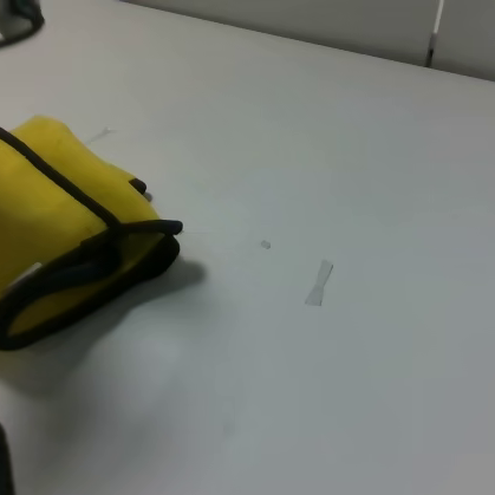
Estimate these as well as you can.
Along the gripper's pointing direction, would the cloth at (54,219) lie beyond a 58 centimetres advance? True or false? false
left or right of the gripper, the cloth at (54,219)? left
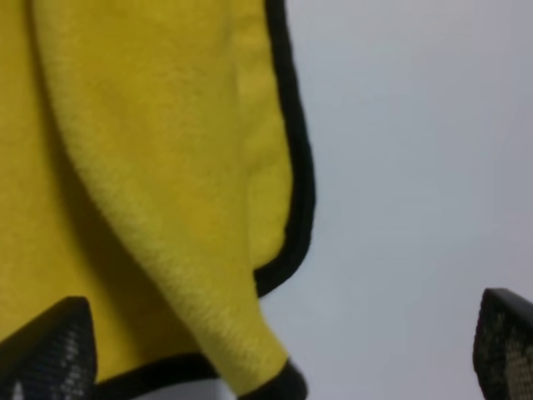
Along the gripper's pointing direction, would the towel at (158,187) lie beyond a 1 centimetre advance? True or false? true
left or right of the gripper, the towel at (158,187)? left
